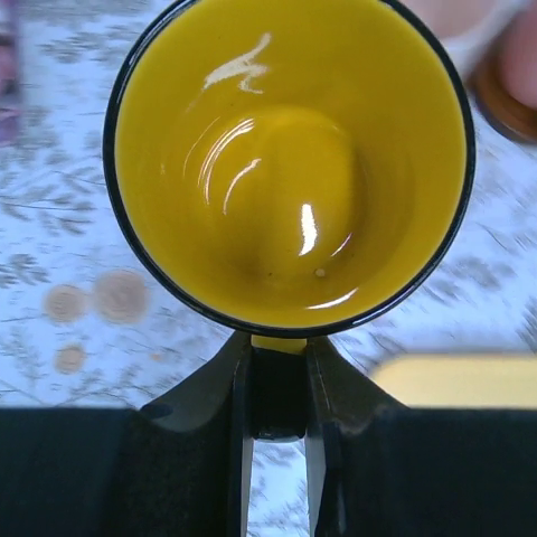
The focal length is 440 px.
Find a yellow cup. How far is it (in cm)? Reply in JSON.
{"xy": [289, 140], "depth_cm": 14.6}
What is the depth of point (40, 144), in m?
0.317
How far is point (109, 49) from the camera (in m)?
0.327
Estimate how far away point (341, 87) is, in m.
0.129
